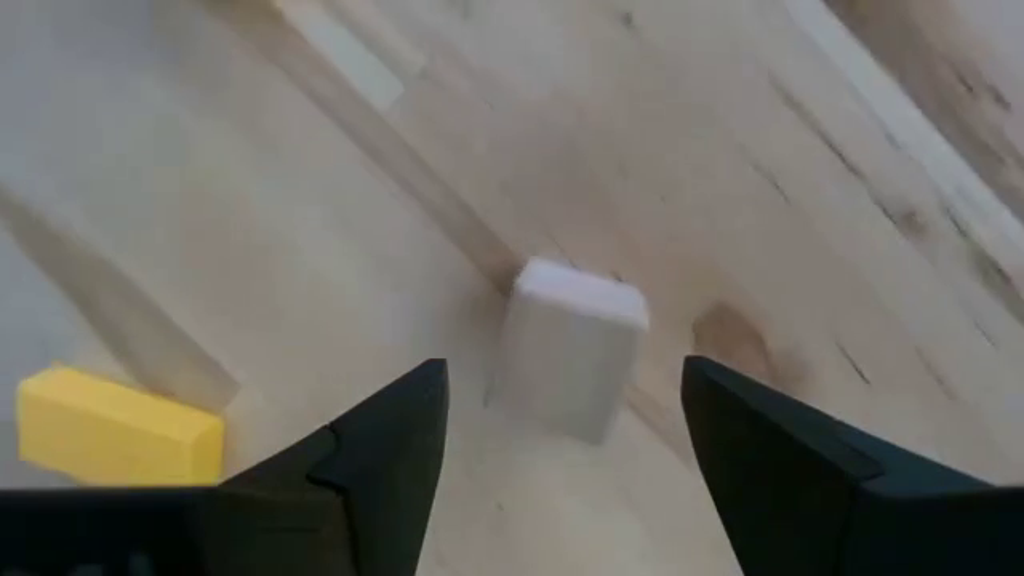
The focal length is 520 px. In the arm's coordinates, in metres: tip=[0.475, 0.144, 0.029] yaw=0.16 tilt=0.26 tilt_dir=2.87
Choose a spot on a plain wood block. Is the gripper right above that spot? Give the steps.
Plain wood block: pixel (578, 312)
Spot straight below the gripper: (577, 360)
Offset right in the picture ≈ 0.000 m
Offset up in the picture ≈ 0.011 m
Picture right, in the arm's axes = (cos(yaw), sin(yaw)) = (cos(0.16), sin(0.16)) = (0.987, 0.159)
Picture up, in the arm's axes = (-sin(yaw), cos(yaw)) = (-0.159, 0.987)
Move = offset right * picture right + offset up * picture up = 0.000 * (0.987, 0.159) + 0.011 * (-0.159, 0.987) = (-0.002, 0.011) m
Target = tip + move = (0.475, 0.144) + (-0.002, 0.011) = (0.473, 0.155) m
Distance to move = sqrt((-0.002)^2 + 0.011^2) = 0.011 m
Lined up (within 0.02 m)? 0.011 < 0.02, so yes
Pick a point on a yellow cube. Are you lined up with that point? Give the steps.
Yellow cube: pixel (104, 432)
Spot straight below the gripper: (577, 360)
Offset right in the picture ≈ -0.143 m
Offset up in the picture ≈ -0.037 m
Picture right, in the arm's axes = (cos(yaw), sin(yaw)) = (cos(0.16), sin(0.16)) = (0.987, 0.159)
Picture up, in the arm's axes = (-sin(yaw), cos(yaw)) = (-0.159, 0.987)
Move = offset right * picture right + offset up * picture up = -0.143 * (0.987, 0.159) + (-0.037) * (-0.159, 0.987) = (-0.135, -0.059) m
Target = tip + move = (0.475, 0.144) + (-0.135, -0.059) = (0.340, 0.085) m
Distance to move = sqrt((-0.135)^2 + (-0.059)^2) = 0.147 m
Lined up (within 0.02 m)? 0.147 >= 0.02, so no
